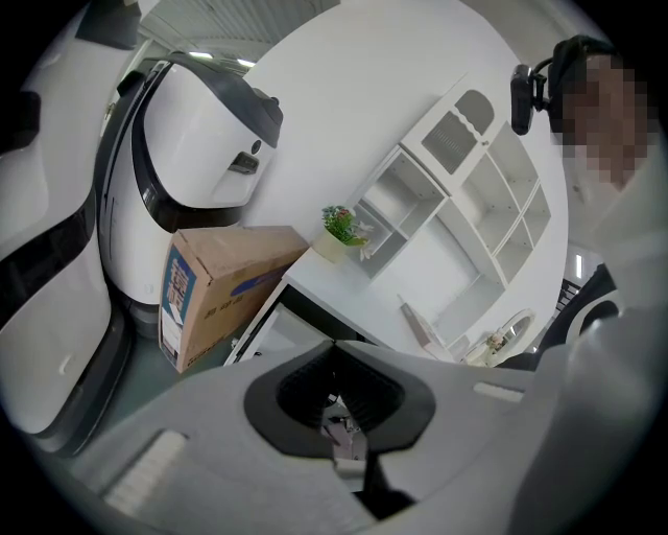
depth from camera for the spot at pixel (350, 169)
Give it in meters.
0.767 meters
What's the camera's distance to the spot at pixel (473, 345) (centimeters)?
110.2 centimeters
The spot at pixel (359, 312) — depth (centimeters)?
39.5 centimeters
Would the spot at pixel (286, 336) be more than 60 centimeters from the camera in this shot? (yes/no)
no
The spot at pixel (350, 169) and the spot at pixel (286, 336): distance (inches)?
32.7 inches
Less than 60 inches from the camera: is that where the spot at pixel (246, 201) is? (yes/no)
yes
